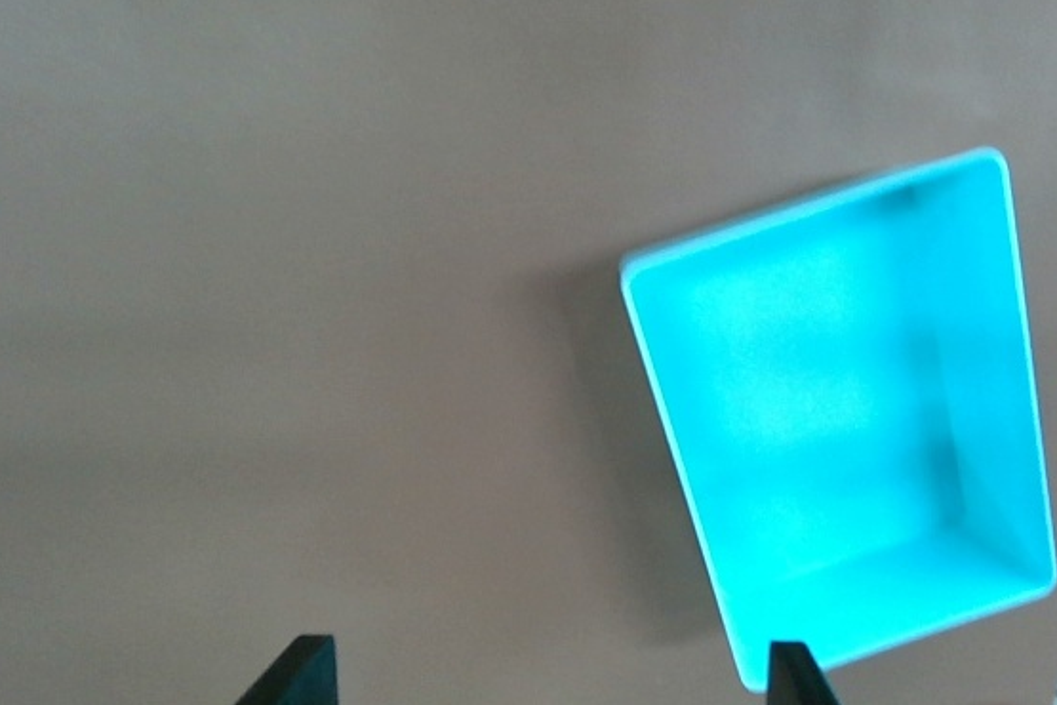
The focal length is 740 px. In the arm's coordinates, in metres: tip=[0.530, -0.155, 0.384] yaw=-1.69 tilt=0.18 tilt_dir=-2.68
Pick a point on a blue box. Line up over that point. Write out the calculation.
Blue box: at (835, 342)
Going straight down, the gripper lands at: (534, 332)
Offset right in the image ~ 0.228 m
Offset up in the image ~ -0.015 m
Image right, in the arm's axes = (cos(yaw), sin(yaw)) = (cos(-1.69), sin(-1.69)) = (-0.119, -0.993)
Image up, in the arm's axes = (-sin(yaw), cos(yaw)) = (0.993, -0.119)
Move = offset right * image right + offset up * image up = 0.228 * (-0.119, -0.993) + (-0.015) * (0.993, -0.119) = (-0.042, -0.225) m
New position = tip + move = (0.530, -0.155) + (-0.042, -0.225) = (0.488, -0.380) m
Length of the move = sqrt((-0.042)**2 + (-0.225)**2) = 0.229 m
Lined up already (within 0.02 m)? 0.229 >= 0.02, so no
